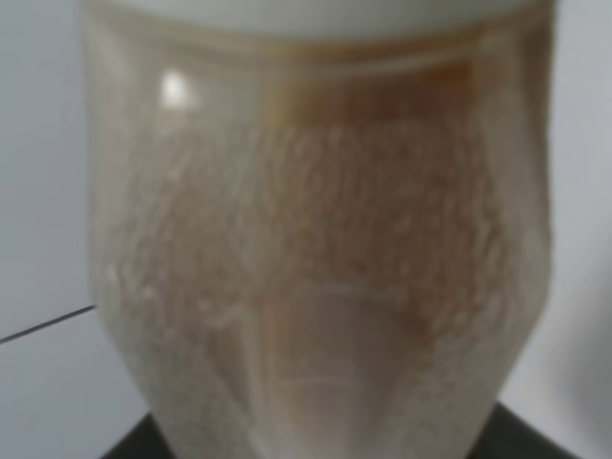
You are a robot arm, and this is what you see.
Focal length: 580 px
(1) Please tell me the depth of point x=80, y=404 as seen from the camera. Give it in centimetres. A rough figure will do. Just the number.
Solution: 50
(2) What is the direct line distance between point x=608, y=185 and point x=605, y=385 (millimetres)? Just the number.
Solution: 87
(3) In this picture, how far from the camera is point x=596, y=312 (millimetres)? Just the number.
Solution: 223
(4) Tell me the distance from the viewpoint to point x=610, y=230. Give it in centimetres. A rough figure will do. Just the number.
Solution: 20
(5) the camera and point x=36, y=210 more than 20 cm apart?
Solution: Yes
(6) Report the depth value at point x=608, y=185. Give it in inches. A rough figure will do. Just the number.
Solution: 8
